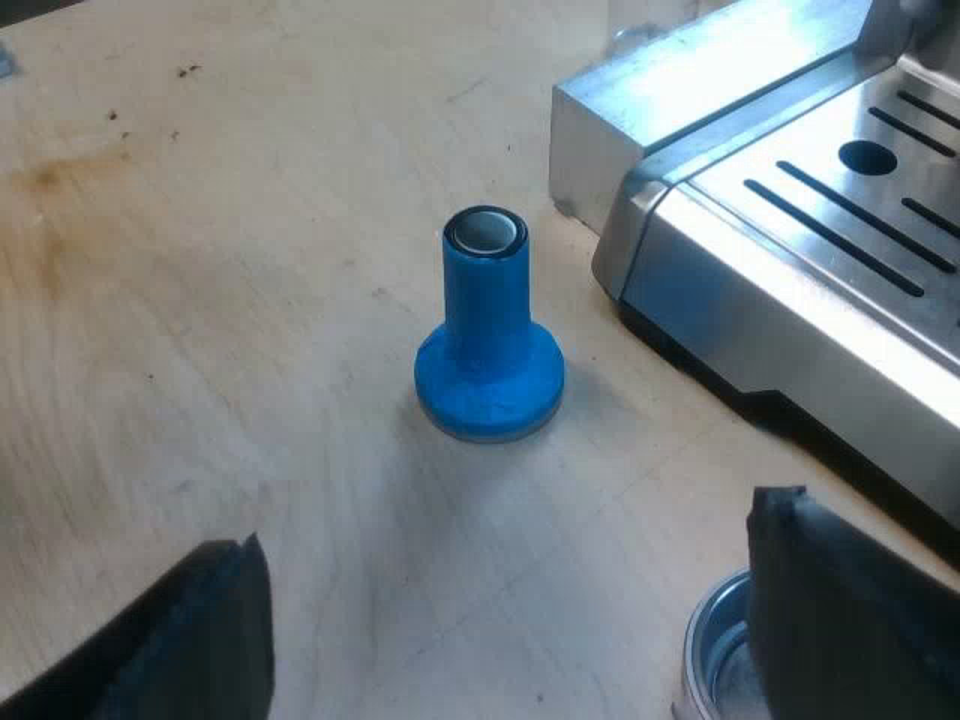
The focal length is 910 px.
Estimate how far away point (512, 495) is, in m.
0.29
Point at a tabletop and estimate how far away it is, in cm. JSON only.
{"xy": [180, 270], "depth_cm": 35.7}
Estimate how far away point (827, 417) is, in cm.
26.7
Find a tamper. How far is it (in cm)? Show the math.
Pixel: (486, 353)
Edges: (489, 206), (489, 440)
Span in pixels = 440 - 206 = 234 px
True span ≈ 7.5 cm
Depth = focal length × true span / span in pixels = 910 × 7.5 / 234 = 29.2 cm
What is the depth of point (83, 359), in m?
0.33
